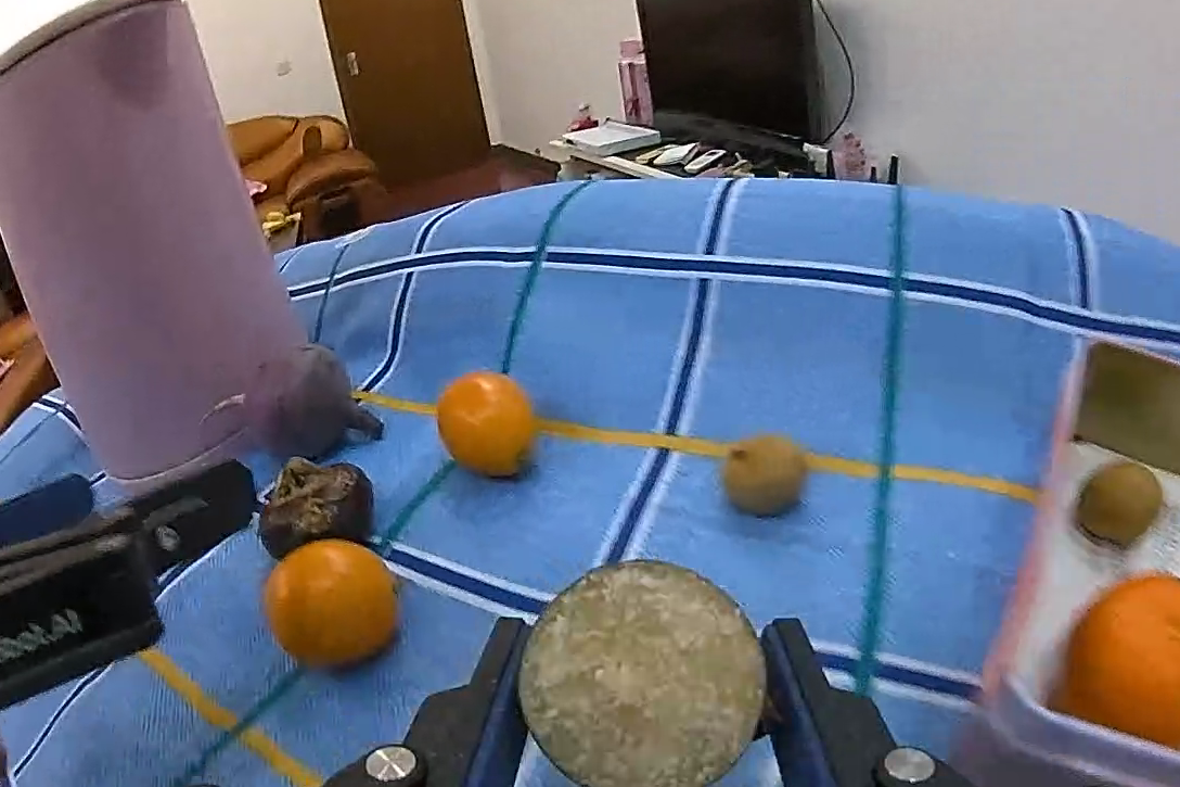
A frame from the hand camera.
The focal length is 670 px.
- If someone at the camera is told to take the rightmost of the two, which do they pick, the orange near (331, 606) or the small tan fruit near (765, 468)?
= the small tan fruit
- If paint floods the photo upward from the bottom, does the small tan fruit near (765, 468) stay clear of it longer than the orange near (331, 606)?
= yes
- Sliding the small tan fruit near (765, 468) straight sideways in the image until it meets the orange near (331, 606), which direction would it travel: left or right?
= left
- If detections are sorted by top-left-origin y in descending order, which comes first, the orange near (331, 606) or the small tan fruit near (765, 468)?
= the orange
